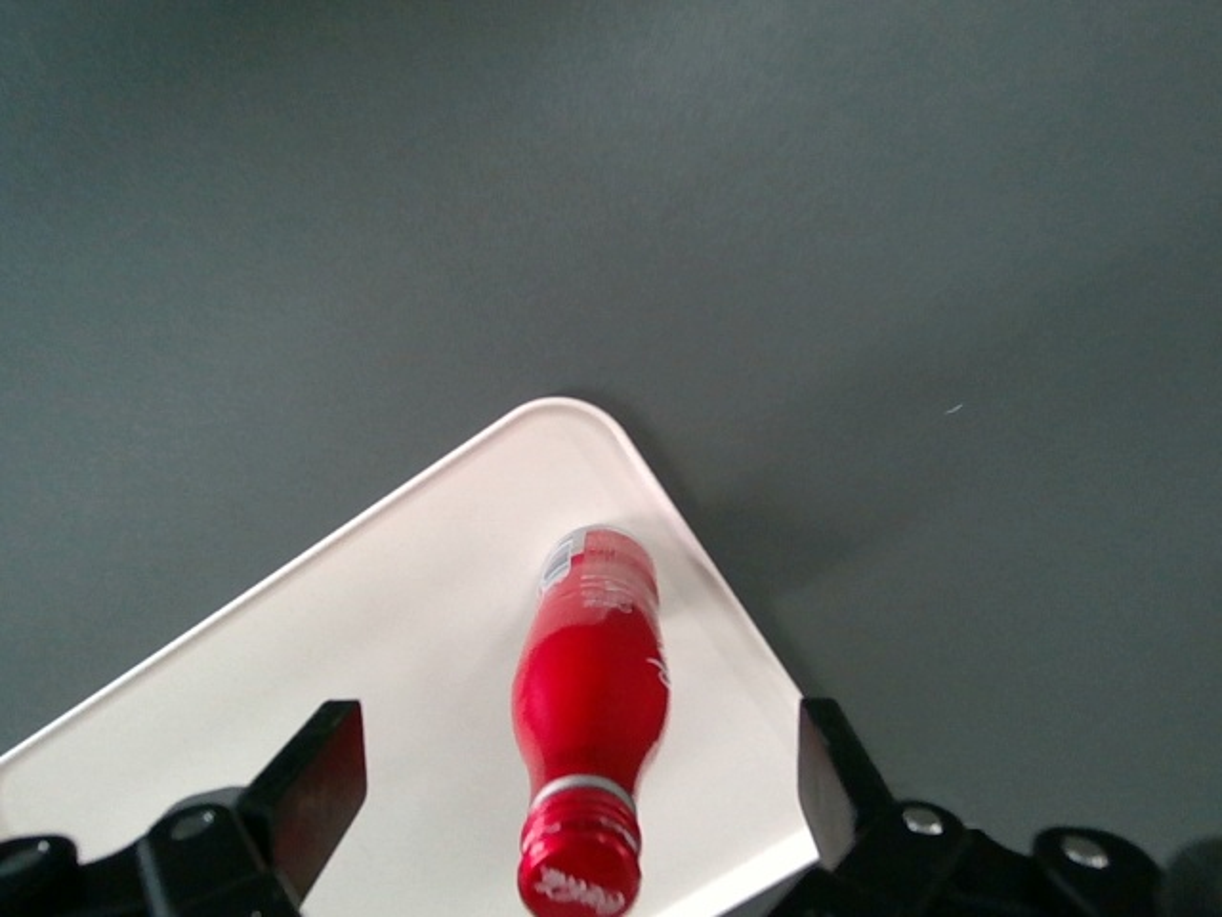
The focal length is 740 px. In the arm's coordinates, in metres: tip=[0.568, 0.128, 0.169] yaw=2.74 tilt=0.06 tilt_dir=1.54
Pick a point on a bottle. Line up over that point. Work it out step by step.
Bottle: pixel (592, 688)
Where the gripper would land: (591, 504)
Gap right in the image ≈ 0.002 m
Gap up in the image ≈ -0.023 m
Image right, in the arm's axes = (cos(yaw), sin(yaw)) = (cos(2.74), sin(2.74)) = (-0.920, 0.391)
Image up, in the arm's axes = (-sin(yaw), cos(yaw)) = (-0.391, -0.920)
Move = gap right × image right + gap up × image up = 0.002 × (-0.920, 0.391) + (-0.023) × (-0.391, -0.920) = (0.007, 0.022) m
Goal = tip + move = (0.568, 0.128) + (0.007, 0.022) = (0.575, 0.150) m
Distance to move = √(0.007² + 0.022²) = 0.023 m
Lined up already (within 0.02 m)? 0.023 ≥ 0.02, so no
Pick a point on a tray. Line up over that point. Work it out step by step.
Tray: pixel (405, 612)
Where the gripper would land: (591, 504)
Gap right in the image ≈ -0.088 m
Gap up in the image ≈ -0.051 m
Image right, in the arm's axes = (cos(yaw), sin(yaw)) = (cos(2.74), sin(2.74)) = (-0.920, 0.391)
Image up, in the arm's axes = (-sin(yaw), cos(yaw)) = (-0.391, -0.920)
Move = gap right × image right + gap up × image up = -0.088 × (-0.920, 0.391) + (-0.051) × (-0.391, -0.920) = (0.101, 0.013) m
Goal = tip + move = (0.568, 0.128) + (0.101, 0.013) = (0.669, 0.141) m
Distance to move = √(0.101² + 0.013²) = 0.102 m
Lined up already (within 0.02 m)? 0.102 ≥ 0.02, so no
